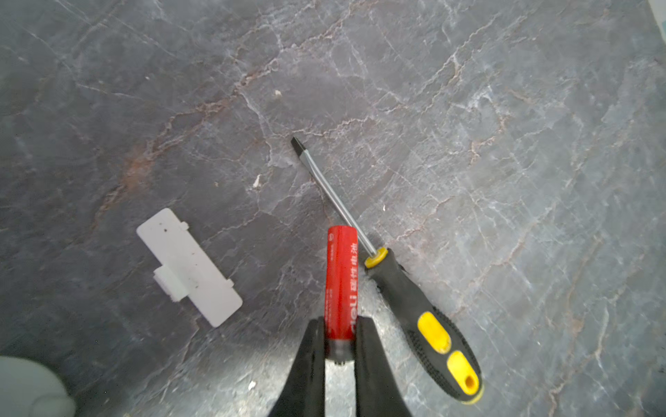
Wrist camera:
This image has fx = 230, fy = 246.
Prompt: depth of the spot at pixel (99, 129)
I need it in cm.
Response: 10.9

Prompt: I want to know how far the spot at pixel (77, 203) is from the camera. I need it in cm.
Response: 10.4

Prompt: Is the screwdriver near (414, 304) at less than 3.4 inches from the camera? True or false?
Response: false

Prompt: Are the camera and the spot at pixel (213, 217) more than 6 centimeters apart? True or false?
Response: true

